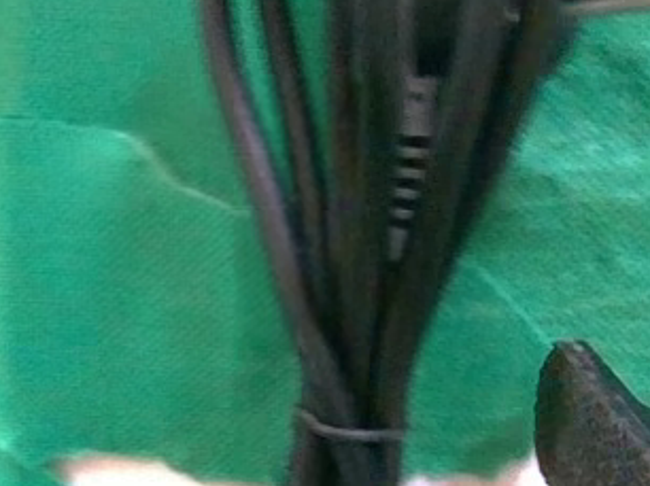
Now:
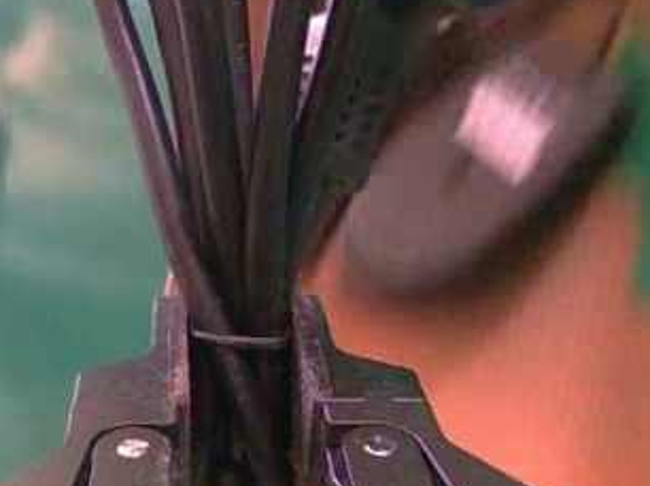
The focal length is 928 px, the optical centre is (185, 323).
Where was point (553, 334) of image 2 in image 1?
out of view
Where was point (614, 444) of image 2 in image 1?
out of view
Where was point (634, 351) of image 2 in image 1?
out of view
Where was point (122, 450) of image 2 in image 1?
on the gripper
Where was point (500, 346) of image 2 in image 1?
out of view
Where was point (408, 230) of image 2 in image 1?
out of view
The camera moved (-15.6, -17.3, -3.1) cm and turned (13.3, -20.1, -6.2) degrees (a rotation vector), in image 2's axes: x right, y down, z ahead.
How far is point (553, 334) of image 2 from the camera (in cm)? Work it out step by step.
In image 1: out of view, so can't triangulate
Depth by eye ≈ 32.2 cm
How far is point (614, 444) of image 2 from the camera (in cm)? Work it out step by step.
In image 1: out of view, so can't triangulate
Depth by eye ≈ 30.5 cm
